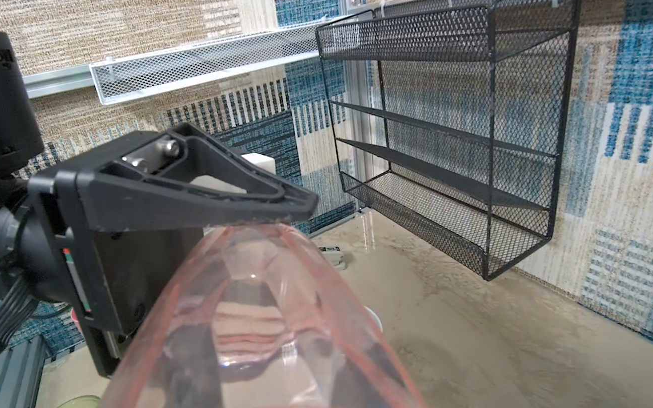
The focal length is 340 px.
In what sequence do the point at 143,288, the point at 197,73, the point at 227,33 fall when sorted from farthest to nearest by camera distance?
the point at 227,33 → the point at 197,73 → the point at 143,288

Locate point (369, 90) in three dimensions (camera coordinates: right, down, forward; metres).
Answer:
(0.084, -0.222, 0.720)

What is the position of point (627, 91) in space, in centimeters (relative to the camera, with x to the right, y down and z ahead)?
(32.8, -11.8, 42.6)

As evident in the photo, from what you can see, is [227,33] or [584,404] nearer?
[584,404]

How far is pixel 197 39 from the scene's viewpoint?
55.8cm

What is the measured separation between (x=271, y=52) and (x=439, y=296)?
474 millimetres

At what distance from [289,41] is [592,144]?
465 millimetres

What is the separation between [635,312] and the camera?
1.623 ft

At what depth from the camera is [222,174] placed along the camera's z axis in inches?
5.86

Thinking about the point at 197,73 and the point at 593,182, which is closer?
the point at 593,182

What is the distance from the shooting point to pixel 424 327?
511 mm

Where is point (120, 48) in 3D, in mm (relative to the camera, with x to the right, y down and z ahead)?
(-335, -235, 497)

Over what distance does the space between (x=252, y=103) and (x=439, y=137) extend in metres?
0.350

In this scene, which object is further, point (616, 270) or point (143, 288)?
point (616, 270)

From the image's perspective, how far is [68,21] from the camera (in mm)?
446

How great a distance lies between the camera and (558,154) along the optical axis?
1.465 ft

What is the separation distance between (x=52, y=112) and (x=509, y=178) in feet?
2.270

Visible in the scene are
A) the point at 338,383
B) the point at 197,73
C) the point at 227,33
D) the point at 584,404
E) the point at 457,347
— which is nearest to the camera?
the point at 338,383

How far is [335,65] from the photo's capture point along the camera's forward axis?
28.83 inches

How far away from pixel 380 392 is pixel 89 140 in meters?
0.613

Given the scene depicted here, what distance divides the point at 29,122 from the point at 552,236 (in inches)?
22.55

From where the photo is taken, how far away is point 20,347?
0.532m

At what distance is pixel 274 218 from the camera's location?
12.0 cm
